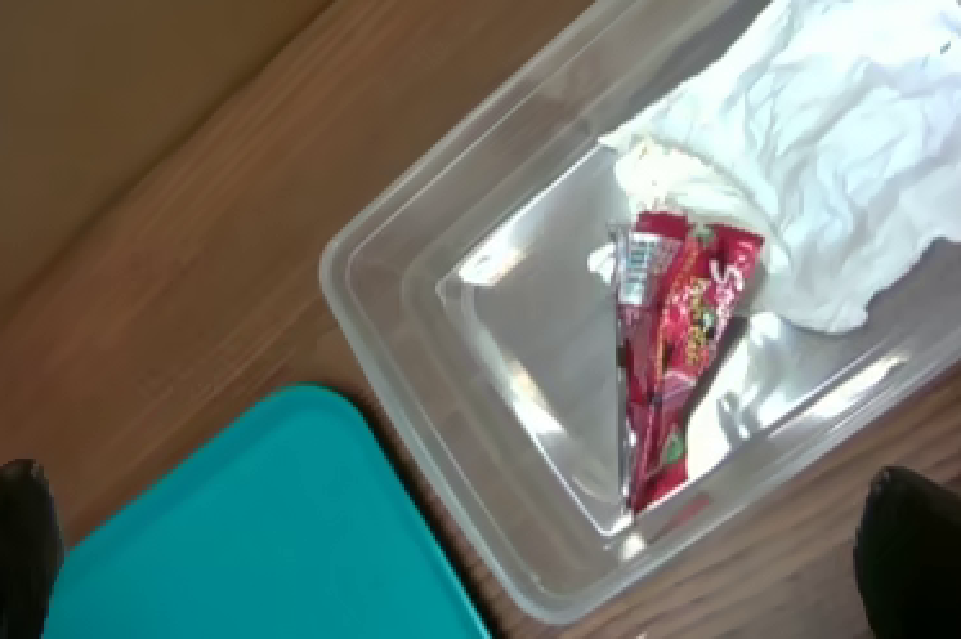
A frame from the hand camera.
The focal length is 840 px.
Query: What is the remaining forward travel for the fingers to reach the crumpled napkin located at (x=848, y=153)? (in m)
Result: About 0.275 meters.
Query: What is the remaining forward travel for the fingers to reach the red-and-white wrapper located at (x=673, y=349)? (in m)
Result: About 0.232 meters.
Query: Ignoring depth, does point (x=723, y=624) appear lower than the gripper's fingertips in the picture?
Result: Yes.
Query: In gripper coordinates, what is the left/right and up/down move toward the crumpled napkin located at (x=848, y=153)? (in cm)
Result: 17.4 centimeters right / 6.3 centimeters down.
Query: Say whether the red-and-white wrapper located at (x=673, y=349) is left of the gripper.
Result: No.
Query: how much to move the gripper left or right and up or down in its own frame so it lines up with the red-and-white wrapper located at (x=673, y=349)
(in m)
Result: 0.094 meters right / 0.137 meters down.
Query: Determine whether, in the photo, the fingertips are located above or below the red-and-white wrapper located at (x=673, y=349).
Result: Below.
